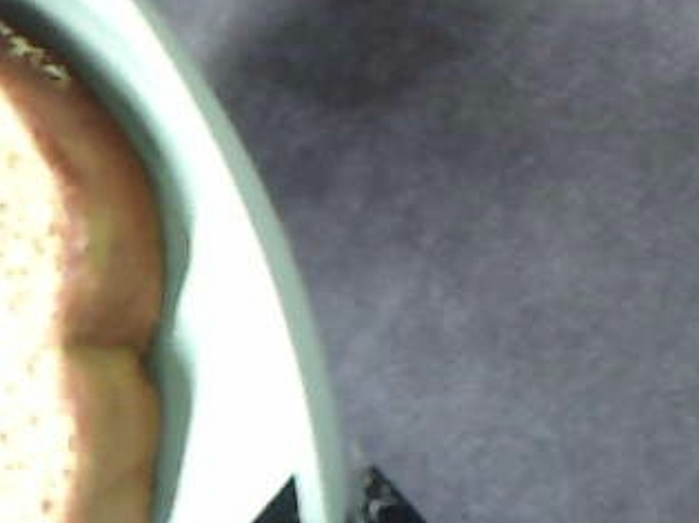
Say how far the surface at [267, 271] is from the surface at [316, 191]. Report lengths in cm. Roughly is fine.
18 centimetres
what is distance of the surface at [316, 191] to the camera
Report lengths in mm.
285 millimetres
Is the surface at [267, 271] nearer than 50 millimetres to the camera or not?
No
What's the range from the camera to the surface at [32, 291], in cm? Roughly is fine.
15 centimetres
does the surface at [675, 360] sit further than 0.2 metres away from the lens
Yes
